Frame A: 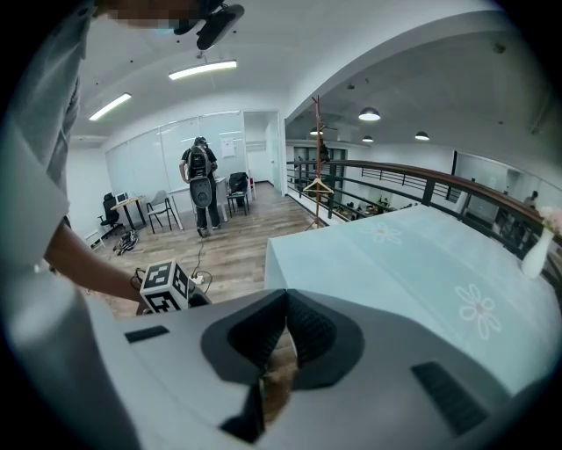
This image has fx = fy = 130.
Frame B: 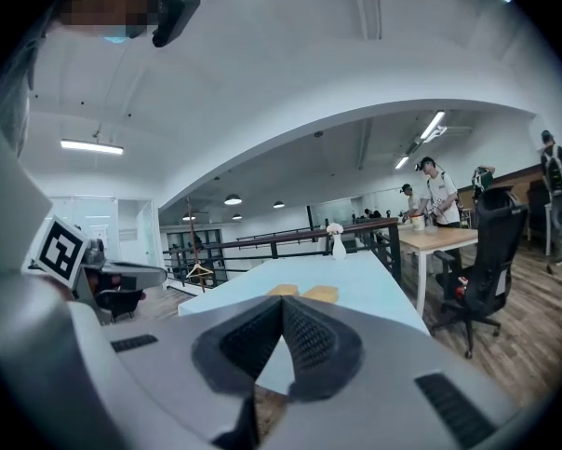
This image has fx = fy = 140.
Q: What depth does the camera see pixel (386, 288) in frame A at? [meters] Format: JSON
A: {"estimate_m": 0.21}
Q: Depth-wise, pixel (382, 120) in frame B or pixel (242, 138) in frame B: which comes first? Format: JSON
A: {"estimate": "pixel (242, 138) in frame B"}
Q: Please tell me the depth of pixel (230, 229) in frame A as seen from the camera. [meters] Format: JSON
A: {"estimate_m": 2.12}
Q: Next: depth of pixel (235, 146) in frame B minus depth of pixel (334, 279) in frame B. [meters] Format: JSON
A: {"estimate_m": 1.10}
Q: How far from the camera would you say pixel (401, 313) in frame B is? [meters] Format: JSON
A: {"estimate_m": 0.30}
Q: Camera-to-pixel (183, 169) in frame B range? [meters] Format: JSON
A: {"estimate_m": 2.47}
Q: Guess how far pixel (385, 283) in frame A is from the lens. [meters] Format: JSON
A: {"estimate_m": 0.23}
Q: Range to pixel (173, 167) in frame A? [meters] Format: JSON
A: {"estimate_m": 2.55}
